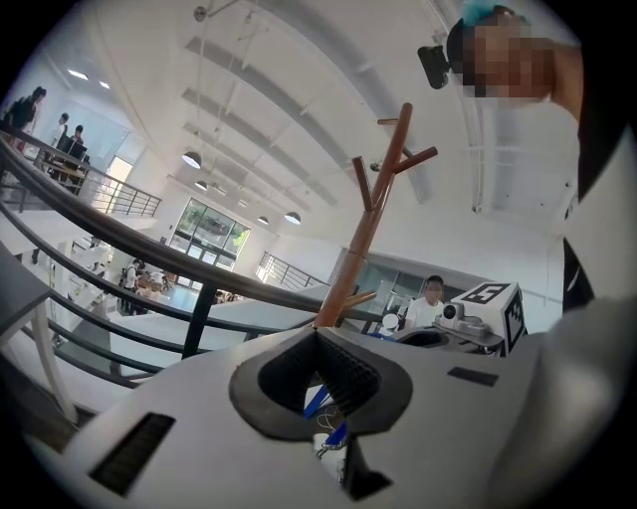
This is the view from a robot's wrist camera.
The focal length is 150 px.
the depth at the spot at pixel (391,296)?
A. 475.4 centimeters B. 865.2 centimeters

A

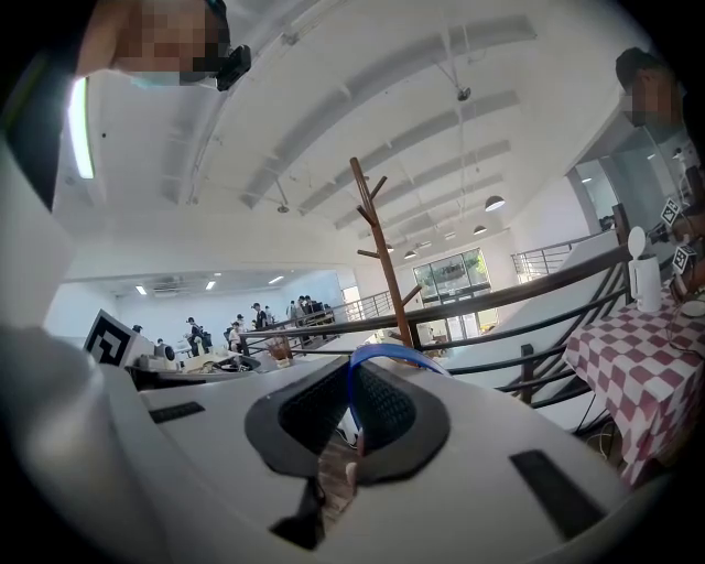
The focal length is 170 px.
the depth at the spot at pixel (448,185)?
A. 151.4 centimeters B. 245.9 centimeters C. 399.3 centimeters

C

